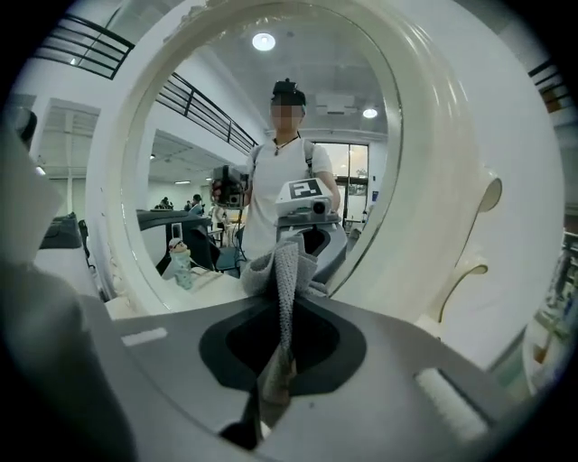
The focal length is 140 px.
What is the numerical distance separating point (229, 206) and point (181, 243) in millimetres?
268

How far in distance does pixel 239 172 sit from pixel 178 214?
0.62m

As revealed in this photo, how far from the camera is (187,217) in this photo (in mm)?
850

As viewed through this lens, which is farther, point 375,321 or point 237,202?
point 237,202

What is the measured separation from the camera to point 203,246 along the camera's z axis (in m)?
0.97

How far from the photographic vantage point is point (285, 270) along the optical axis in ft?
0.31

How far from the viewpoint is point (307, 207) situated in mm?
201

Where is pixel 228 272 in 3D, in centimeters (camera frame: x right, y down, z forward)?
(-74.1, 54.9, 153.7)

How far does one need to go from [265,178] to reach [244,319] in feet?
2.11

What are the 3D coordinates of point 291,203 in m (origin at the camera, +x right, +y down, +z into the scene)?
(0.002, -0.035, 0.201)

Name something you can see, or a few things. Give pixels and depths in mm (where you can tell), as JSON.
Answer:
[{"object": "mirror", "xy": [181, 181]}, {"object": "cloth", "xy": [282, 272], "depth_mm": 94}]

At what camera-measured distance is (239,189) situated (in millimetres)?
571

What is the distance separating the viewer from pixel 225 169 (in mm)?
497

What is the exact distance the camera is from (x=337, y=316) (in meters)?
0.07

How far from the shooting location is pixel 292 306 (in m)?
0.09

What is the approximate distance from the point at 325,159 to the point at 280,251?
0.65 metres

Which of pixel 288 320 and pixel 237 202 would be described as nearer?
pixel 288 320

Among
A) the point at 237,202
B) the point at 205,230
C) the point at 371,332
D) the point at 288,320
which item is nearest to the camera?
the point at 371,332
